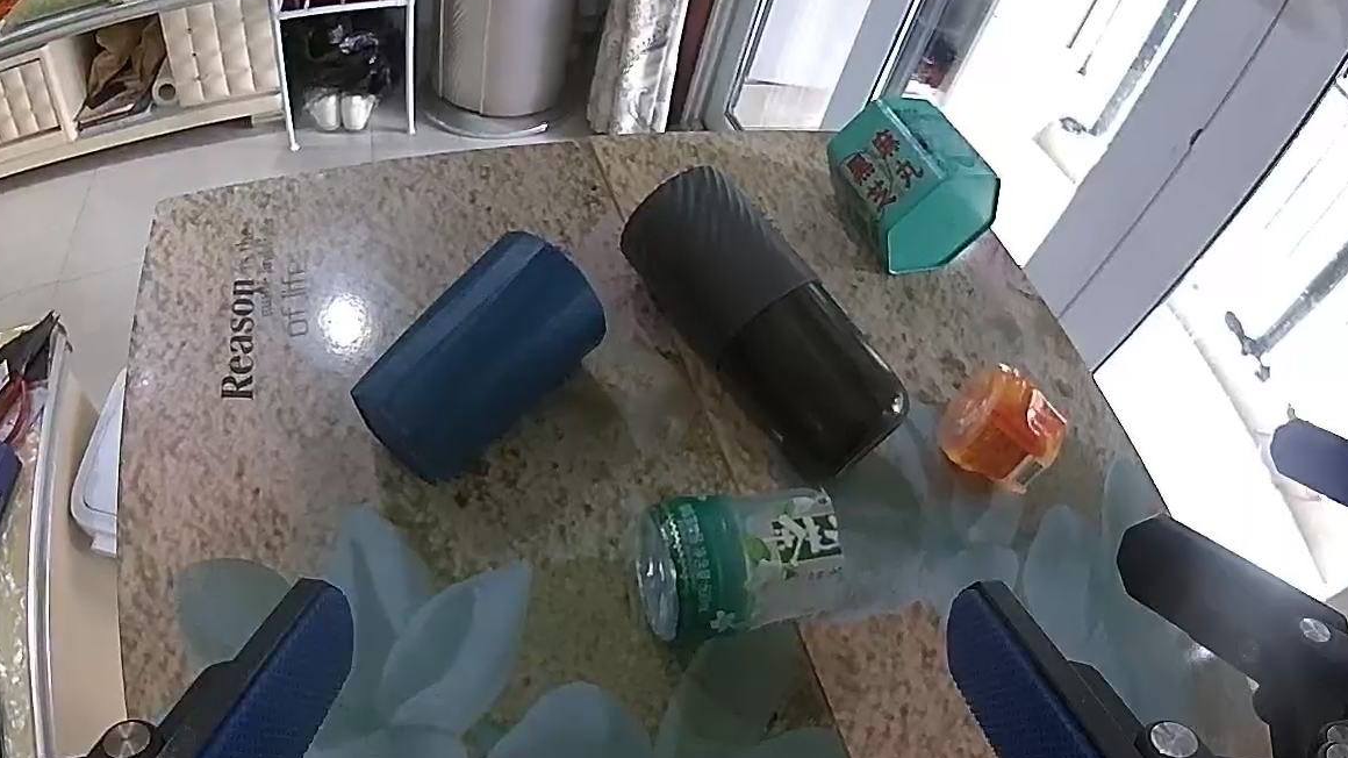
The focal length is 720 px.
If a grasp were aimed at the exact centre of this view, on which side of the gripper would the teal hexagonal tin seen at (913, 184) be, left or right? right
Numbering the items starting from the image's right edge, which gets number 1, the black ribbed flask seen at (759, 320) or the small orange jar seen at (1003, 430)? the small orange jar
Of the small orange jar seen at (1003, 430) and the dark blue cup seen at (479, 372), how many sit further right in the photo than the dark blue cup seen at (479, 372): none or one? one
